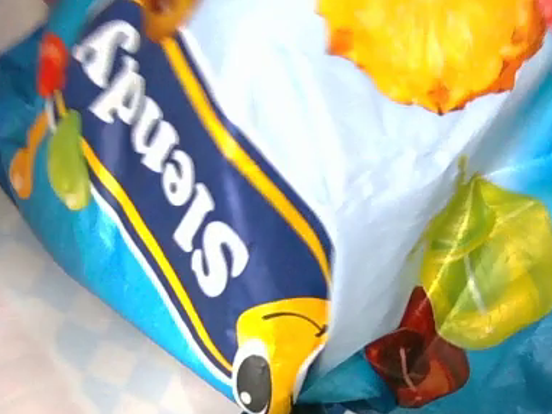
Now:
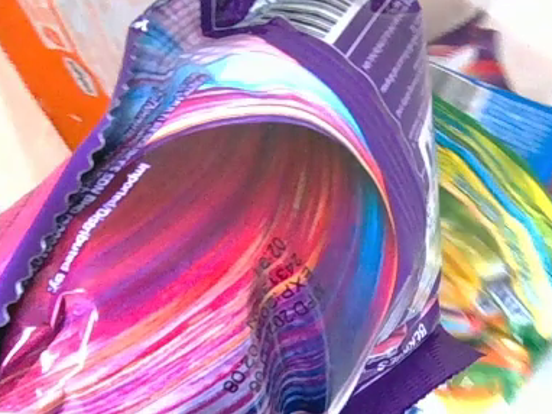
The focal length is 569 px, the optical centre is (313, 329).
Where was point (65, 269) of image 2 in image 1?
moved
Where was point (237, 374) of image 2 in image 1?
moved
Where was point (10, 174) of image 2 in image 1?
out of view
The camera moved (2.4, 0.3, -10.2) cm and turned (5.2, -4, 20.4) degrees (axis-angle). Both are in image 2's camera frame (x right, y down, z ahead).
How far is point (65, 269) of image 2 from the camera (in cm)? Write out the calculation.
Same point in image 1: it moved, so can't triangulate
Depth ≈ 8.0 cm
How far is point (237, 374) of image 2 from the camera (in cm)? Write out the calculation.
Same point in image 1: it moved, so can't triangulate
Depth ≈ 8.2 cm
